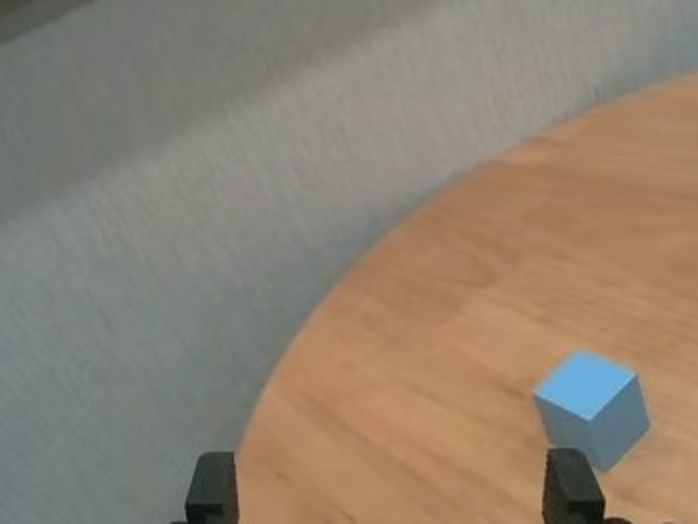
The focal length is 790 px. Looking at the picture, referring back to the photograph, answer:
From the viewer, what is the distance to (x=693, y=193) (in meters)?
0.440

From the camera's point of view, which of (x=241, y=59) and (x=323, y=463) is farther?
(x=241, y=59)

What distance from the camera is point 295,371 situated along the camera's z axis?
44.3cm

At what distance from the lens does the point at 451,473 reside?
34.0cm

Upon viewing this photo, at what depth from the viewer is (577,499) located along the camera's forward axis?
15.8 cm

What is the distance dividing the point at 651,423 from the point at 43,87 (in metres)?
0.360

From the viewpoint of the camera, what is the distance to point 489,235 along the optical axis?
484 millimetres

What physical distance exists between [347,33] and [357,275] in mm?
153

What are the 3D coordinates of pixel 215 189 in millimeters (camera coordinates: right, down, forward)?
(-85, -47, 500)

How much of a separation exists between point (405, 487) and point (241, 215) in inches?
9.21

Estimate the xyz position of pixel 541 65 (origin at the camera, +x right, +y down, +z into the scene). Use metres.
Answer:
(0.135, -0.139, 0.552)

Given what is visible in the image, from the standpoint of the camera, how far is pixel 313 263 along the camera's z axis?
1.792 feet

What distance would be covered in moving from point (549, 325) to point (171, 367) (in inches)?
10.46

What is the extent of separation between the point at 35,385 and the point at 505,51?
0.384 metres

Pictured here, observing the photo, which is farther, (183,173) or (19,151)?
(183,173)

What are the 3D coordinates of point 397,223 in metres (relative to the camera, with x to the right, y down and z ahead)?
(0.034, -0.028, 0.557)

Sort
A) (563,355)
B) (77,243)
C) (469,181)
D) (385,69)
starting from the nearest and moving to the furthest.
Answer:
1. (563,355)
2. (77,243)
3. (385,69)
4. (469,181)

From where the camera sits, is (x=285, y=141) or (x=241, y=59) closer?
(x=241, y=59)

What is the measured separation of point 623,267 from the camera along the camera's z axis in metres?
0.412

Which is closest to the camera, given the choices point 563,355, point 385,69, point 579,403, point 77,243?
point 579,403

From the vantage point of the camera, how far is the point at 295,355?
1.497 feet

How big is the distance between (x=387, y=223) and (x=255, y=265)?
9.8 cm

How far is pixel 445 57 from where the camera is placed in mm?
524
